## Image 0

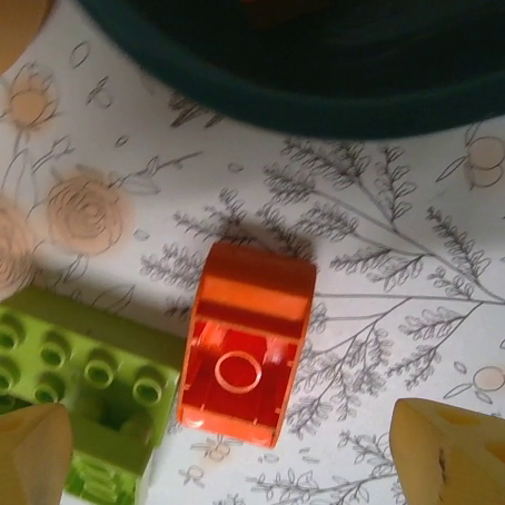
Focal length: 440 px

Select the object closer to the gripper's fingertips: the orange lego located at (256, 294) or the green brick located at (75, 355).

the orange lego

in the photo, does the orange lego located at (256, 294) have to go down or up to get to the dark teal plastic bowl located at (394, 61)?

up

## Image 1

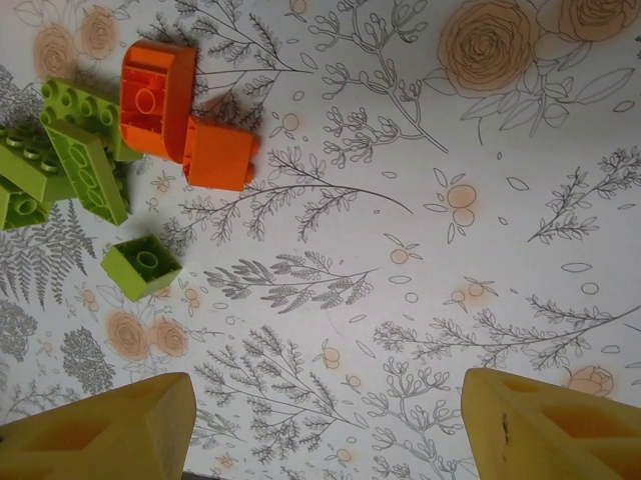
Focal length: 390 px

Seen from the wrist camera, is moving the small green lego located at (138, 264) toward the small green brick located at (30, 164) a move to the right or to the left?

left

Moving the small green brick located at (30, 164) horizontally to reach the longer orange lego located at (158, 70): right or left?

right

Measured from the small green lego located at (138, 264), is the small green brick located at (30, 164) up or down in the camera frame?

up

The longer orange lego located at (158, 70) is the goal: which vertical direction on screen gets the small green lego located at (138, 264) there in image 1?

up

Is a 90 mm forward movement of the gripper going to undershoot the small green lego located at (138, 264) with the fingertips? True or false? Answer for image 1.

true

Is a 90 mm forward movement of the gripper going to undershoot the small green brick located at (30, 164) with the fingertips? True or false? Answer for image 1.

true

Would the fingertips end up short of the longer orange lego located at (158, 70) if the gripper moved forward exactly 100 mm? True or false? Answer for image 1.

true

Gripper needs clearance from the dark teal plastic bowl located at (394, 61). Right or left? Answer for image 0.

left

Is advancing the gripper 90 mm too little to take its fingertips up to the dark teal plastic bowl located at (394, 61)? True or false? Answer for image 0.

false

